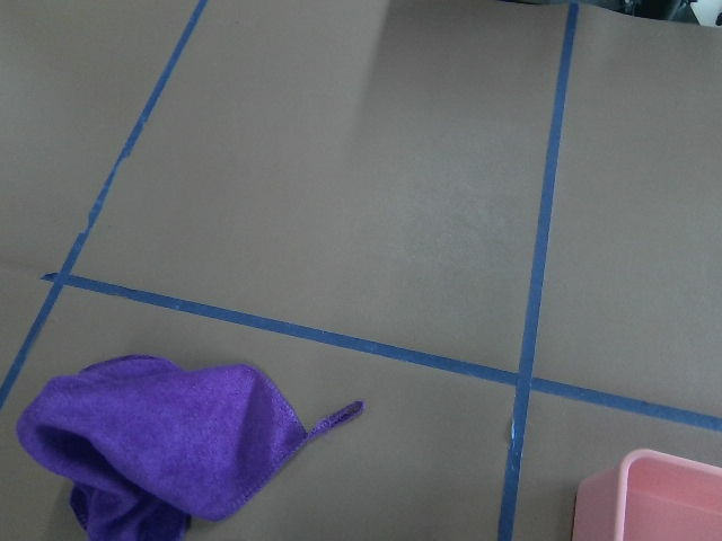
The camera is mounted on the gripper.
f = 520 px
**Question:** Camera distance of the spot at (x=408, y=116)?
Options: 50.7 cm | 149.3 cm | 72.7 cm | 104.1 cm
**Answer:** 50.7 cm

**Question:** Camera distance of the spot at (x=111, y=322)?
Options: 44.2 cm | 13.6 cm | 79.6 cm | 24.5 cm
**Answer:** 44.2 cm

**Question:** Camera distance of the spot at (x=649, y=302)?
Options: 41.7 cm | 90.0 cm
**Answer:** 41.7 cm

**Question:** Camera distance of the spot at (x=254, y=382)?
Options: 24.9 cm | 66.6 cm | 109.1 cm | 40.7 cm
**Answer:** 40.7 cm

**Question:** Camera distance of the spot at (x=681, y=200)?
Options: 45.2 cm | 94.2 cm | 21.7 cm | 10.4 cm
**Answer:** 45.2 cm

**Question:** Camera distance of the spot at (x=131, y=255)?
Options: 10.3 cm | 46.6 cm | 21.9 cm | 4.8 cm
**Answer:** 46.6 cm

